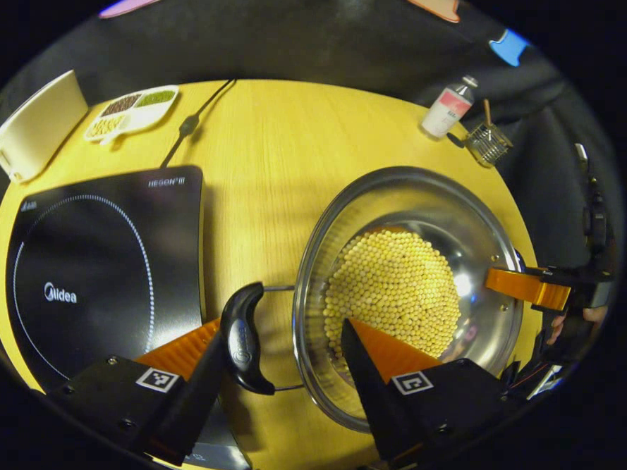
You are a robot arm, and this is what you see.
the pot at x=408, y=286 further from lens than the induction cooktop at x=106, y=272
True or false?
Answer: true
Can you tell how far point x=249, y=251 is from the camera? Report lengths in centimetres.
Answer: 20.4 centimetres
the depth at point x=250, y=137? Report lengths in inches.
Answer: 10.5 inches
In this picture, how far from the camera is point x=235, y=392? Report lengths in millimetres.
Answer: 139 millimetres
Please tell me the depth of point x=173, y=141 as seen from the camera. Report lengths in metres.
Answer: 0.232 metres
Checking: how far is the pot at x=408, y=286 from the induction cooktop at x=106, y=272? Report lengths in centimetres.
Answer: 26.9 centimetres
